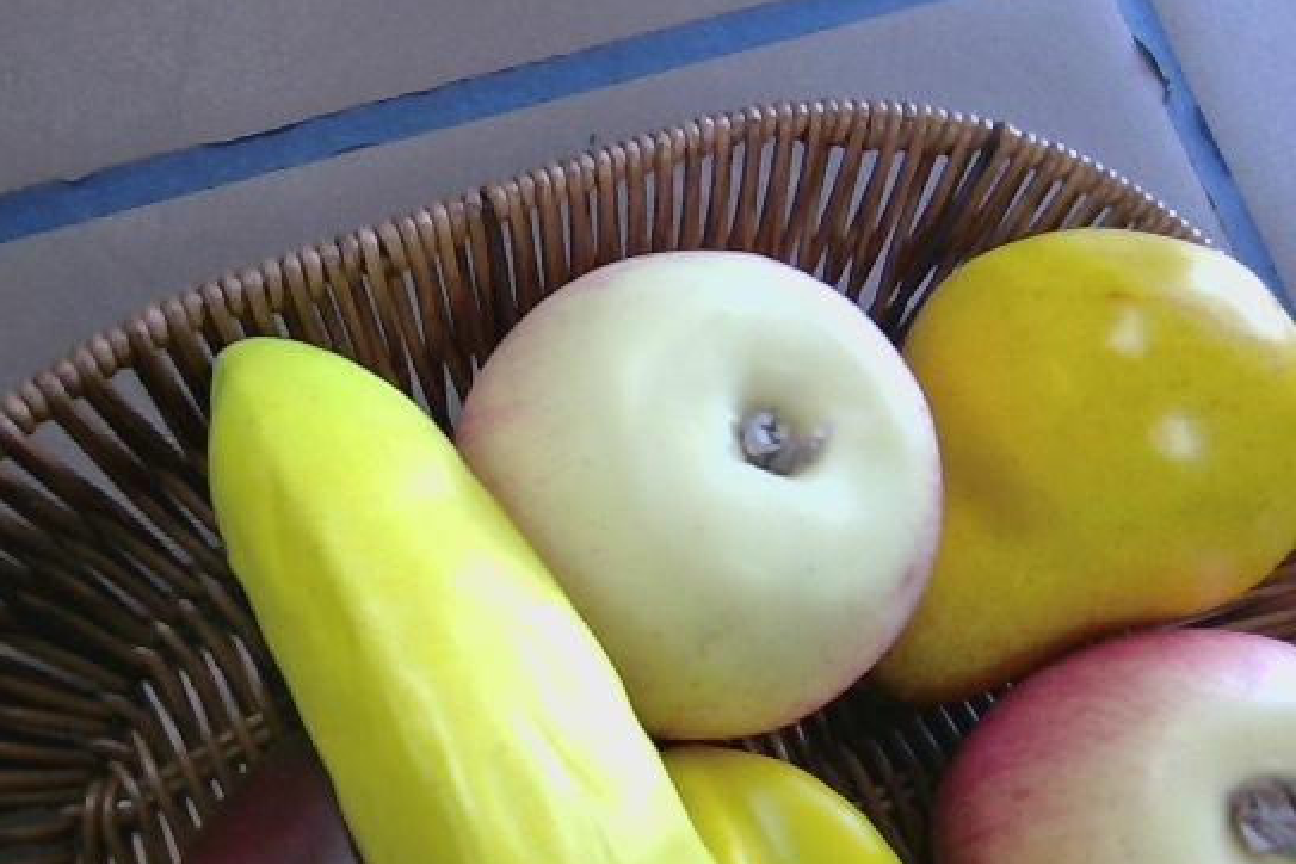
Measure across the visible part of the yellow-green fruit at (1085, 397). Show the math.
True span ≈ 7.2 cm
Edges: (1085, 230), (1085, 638)
Apparent span = 638 − 230 = 408 px
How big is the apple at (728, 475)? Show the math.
True span ≈ 7.5 cm
Edges: (591, 272), (861, 672)
Apparent span = √((861 − 591)² + (672 − 272)²) = 483 px
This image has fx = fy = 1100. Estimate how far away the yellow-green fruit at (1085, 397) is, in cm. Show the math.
Distance = focal length × true span / apparent span = 1100 × 7.2 / 408 = 19.4 cm
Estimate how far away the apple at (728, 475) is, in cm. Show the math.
Distance = focal length × true span / apparent span = 1100 × 7.5 / 483 = 17.1 cm
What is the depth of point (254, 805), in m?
0.165
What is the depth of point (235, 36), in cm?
23.8
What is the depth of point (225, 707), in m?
0.206
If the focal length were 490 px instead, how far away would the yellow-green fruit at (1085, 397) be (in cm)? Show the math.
Distance = focal length × true span / apparent span = 490 × 7.2 / 408 = 8.6 cm
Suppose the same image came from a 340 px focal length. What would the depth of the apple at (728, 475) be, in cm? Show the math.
Distance = focal length × true span / apparent span = 340 × 7.5 / 483 = 5.3 cm
